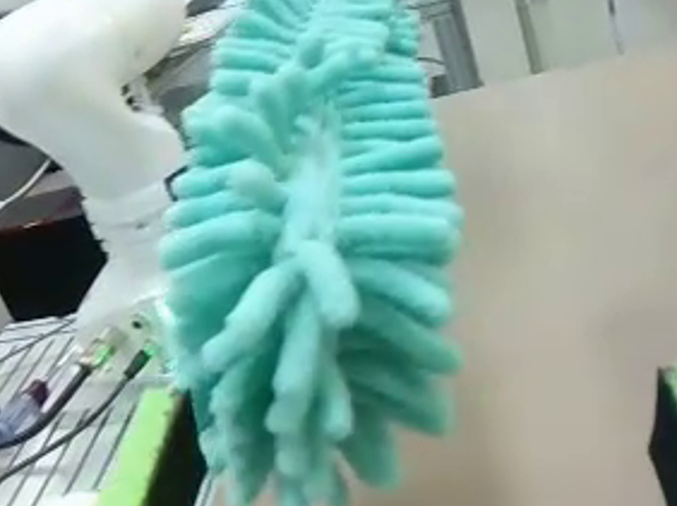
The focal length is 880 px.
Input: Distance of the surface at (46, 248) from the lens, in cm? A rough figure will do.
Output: Looks like 225 cm.
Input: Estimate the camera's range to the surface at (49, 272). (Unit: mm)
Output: I'd say 2282 mm.
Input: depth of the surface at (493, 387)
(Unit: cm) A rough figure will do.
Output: 52 cm, roughly.
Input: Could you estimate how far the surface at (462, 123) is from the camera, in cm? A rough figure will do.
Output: Approximately 103 cm.
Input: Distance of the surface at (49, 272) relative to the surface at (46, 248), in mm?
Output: approx 73 mm
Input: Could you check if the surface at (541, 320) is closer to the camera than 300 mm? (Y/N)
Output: N
